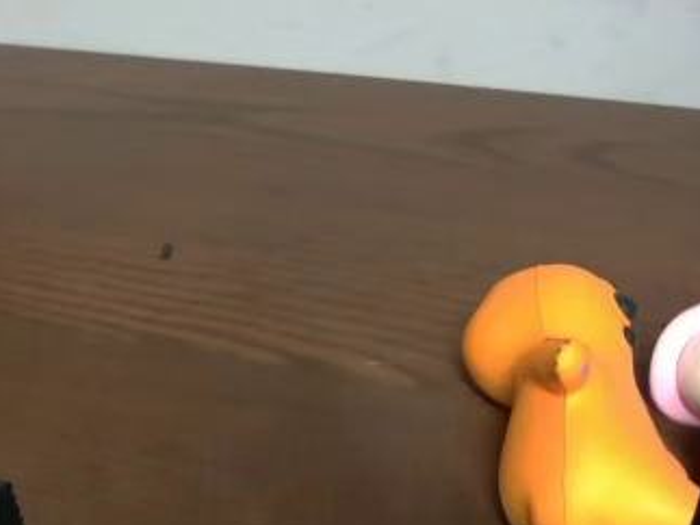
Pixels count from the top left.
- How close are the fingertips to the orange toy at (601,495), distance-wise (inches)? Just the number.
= 6.2
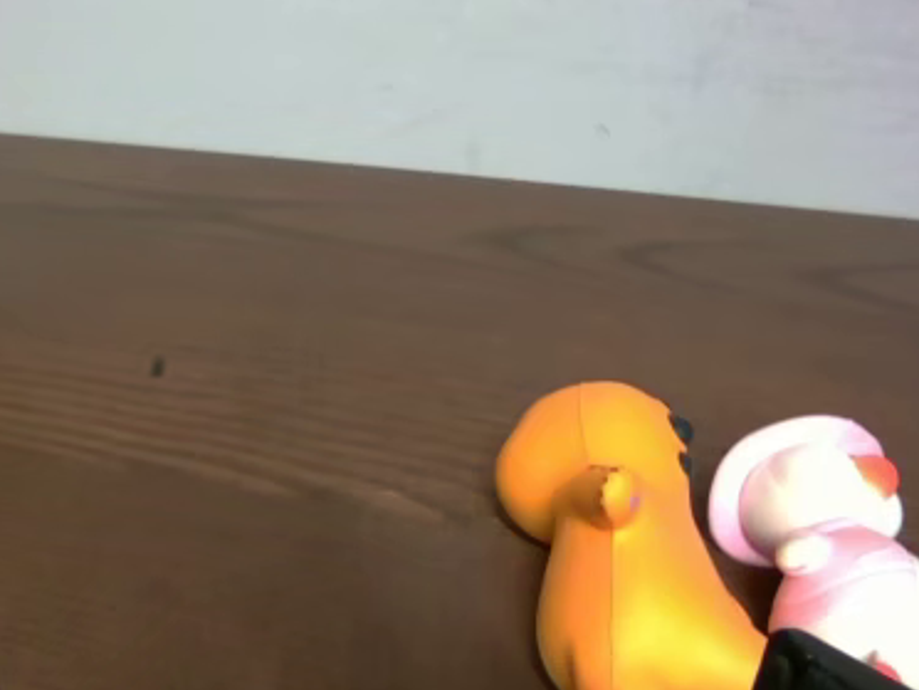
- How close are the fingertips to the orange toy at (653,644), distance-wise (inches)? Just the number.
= 6.2
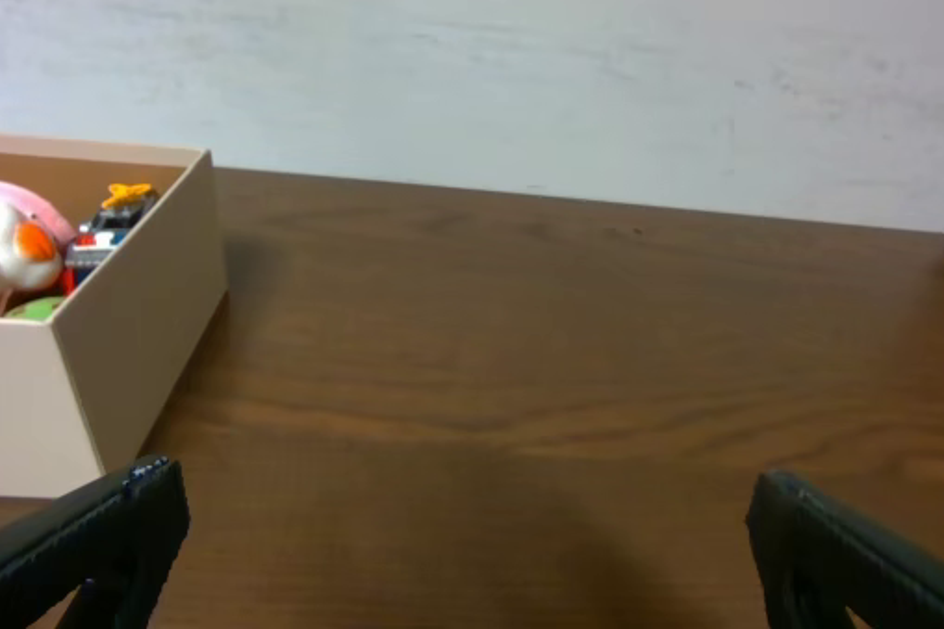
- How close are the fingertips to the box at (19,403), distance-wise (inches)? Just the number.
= 9.1
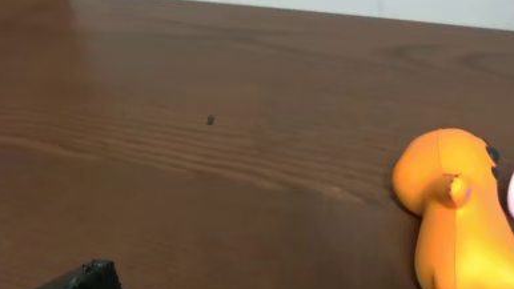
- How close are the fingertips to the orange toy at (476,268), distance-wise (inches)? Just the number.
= 6.2
